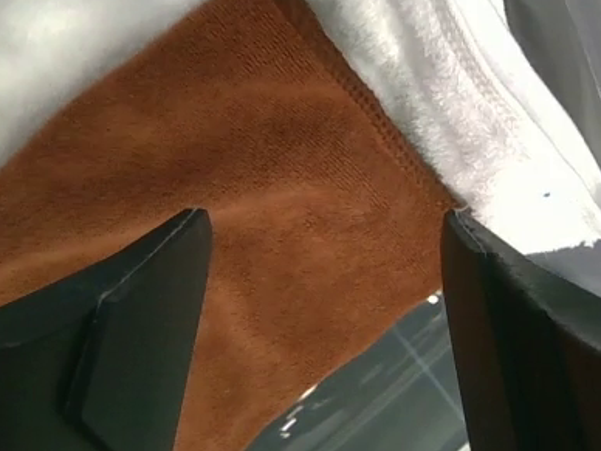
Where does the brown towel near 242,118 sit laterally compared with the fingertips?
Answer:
0.027 meters left, roughly.
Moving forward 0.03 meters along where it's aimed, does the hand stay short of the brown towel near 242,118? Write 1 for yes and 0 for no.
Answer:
1
